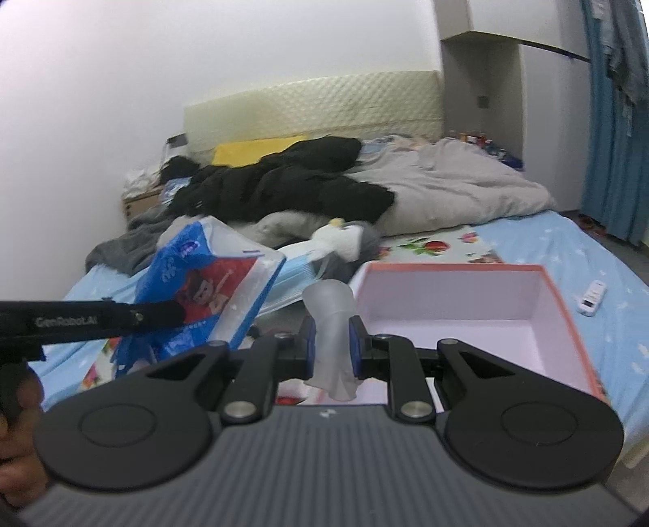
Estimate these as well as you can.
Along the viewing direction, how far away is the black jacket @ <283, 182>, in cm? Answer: 80.7 centimetres
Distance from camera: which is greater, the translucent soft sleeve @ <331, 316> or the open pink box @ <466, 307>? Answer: the open pink box
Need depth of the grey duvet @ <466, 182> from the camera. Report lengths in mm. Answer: 938 millimetres
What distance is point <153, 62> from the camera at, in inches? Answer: 64.7 inches
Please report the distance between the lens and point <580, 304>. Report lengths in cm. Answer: 43.8 centimetres
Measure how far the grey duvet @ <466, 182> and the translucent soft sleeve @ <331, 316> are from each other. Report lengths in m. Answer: 0.957 metres
